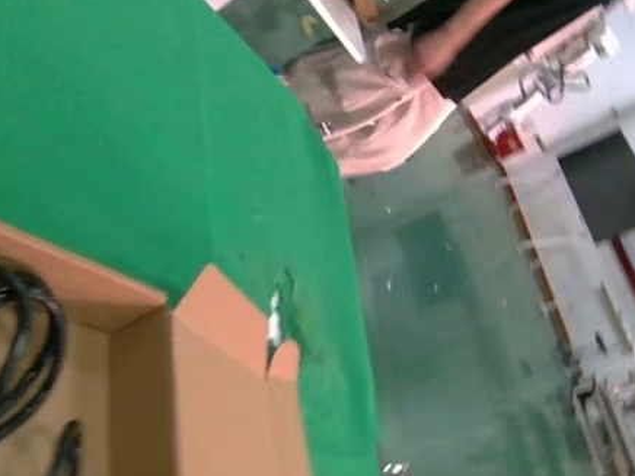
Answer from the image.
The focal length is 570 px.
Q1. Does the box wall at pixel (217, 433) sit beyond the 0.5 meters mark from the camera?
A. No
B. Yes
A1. A.

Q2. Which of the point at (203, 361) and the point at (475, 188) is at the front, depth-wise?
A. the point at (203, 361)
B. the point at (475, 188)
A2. A.

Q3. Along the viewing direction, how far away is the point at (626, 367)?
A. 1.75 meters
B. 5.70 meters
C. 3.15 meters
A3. B.

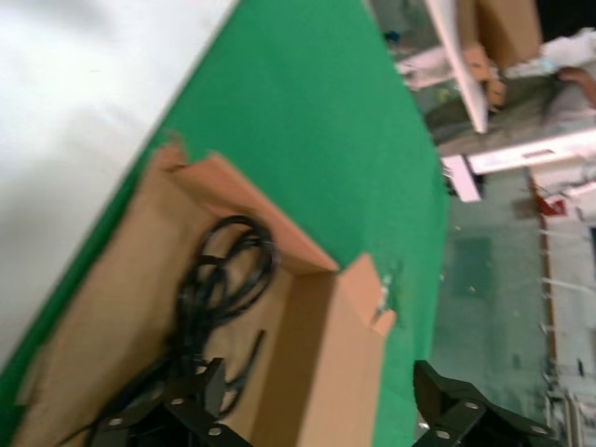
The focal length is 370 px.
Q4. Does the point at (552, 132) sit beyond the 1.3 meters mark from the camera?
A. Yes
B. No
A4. A.

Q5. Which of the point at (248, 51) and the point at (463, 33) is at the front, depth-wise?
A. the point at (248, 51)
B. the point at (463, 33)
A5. A.

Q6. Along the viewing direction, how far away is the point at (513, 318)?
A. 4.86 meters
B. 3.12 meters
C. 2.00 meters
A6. A.

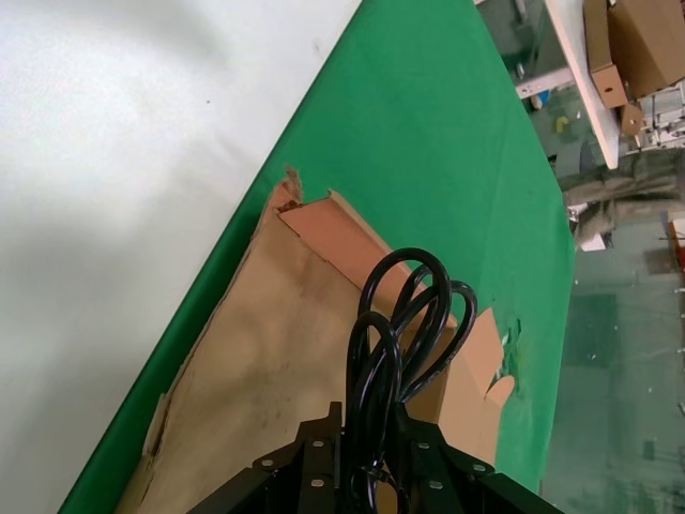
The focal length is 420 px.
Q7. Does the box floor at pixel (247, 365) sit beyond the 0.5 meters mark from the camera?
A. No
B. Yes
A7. A.

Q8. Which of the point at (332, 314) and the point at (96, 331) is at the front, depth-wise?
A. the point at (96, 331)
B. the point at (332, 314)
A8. A.

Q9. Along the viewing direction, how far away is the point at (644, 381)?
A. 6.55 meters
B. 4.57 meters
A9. B.

